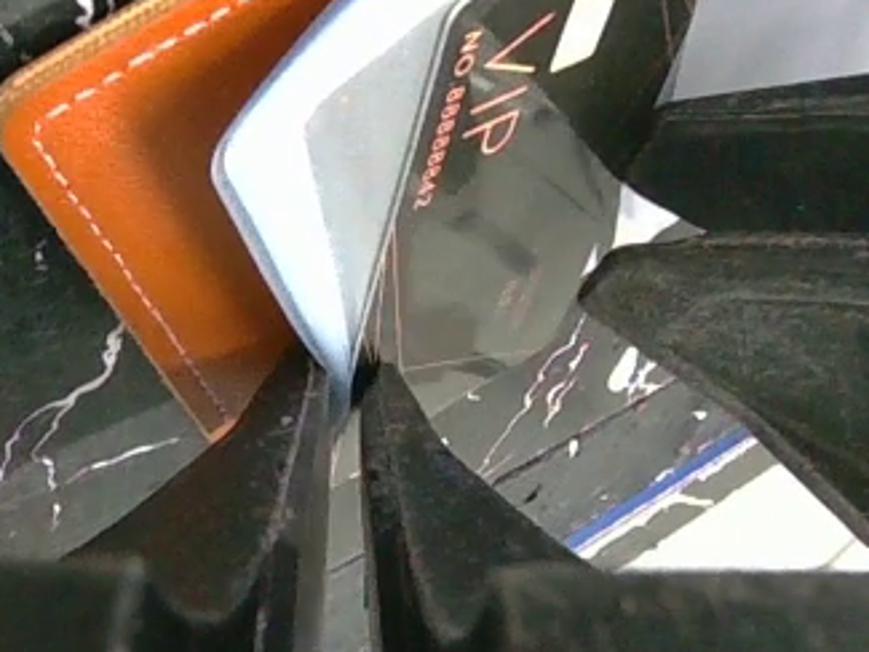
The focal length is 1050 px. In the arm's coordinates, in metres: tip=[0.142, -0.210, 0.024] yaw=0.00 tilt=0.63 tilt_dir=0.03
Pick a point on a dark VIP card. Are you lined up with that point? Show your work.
Dark VIP card: at (552, 60)
Spot straight below the gripper: (309, 324)
Offset right in the picture: about 0.029 m
Offset up in the picture: about 0.043 m
Picture right, in the arm's axes = (cos(yaw), sin(yaw)) = (cos(0.00), sin(0.00)) = (1.000, 0.000)
Picture up, in the arm's axes = (-sin(yaw), cos(yaw)) = (0.000, 1.000)
Move = offset right * picture right + offset up * picture up = 0.029 * (1.000, 0.000) + 0.043 * (0.000, 1.000) = (0.029, 0.043) m
Target = tip + move = (0.142, -0.210) + (0.029, 0.043) = (0.171, -0.167) m
Distance to move = sqrt(0.029^2 + 0.043^2) = 0.052 m
Lined up (within 0.02 m)? 0.052 >= 0.02, so no
